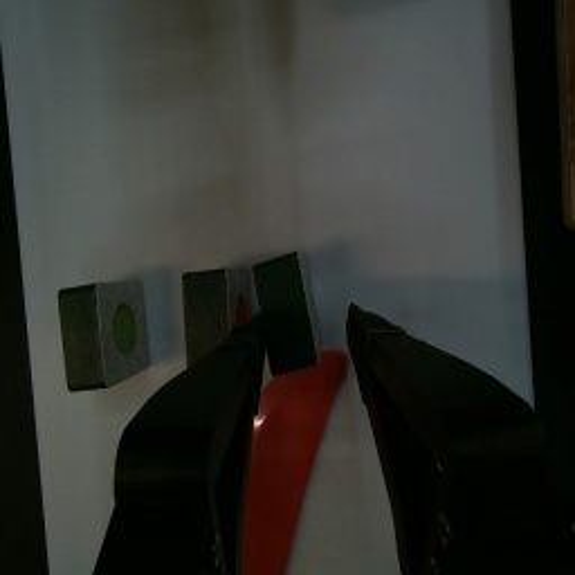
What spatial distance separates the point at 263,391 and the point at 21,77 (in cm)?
19.6

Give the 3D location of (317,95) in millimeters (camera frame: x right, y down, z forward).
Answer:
(14, -74, 178)

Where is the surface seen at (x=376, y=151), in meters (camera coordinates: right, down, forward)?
(0.043, -0.051, 0.175)

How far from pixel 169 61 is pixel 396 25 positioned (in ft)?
0.391

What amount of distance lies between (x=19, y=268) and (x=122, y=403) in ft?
0.287

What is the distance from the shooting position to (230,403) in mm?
89

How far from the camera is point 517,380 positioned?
0.550ft

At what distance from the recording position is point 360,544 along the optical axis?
0.180 metres

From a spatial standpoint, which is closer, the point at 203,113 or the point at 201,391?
the point at 201,391

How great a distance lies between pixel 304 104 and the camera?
0.179 metres

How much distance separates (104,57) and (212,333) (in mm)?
139

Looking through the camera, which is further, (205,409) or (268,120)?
(268,120)

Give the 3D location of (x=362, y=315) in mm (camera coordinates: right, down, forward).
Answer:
(27, 7, 130)

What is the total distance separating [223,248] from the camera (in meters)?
0.187

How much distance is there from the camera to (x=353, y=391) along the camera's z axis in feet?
0.587

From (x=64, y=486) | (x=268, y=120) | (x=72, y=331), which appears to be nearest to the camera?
(x=72, y=331)

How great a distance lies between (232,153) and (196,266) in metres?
0.049

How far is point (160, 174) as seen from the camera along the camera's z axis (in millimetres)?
191

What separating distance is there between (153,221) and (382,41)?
138 millimetres

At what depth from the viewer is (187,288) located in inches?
6.05

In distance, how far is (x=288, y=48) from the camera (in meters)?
0.180

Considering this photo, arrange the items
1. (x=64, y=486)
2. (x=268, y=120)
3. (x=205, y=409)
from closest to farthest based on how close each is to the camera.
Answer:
1. (x=205, y=409)
2. (x=268, y=120)
3. (x=64, y=486)

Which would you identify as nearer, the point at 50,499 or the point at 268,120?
the point at 268,120
